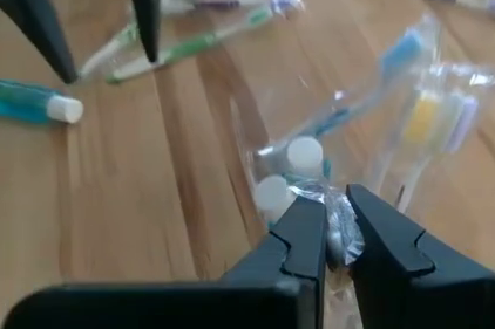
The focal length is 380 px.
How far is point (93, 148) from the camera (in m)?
0.344
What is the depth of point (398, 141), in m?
0.342
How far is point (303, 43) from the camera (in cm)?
40.4
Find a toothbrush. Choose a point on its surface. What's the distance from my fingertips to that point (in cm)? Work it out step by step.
Where the fingertips would meet: at (339, 197), depth ≈ 10.9 cm
Toothbrush: at (195, 45), depth ≈ 40.4 cm
Forward = object depth - fingertip depth = 40.4 - 10.9 = 29.5 cm
Right of the fingertips ≈ -12.5 cm
Down from the fingertips ≈ -11.2 cm
Distance = sqrt(forward^2 + right^2 + down^2) = sqrt(29.5^2 + (-12.5)^2 + (-11.2)^2) = 33.9 cm
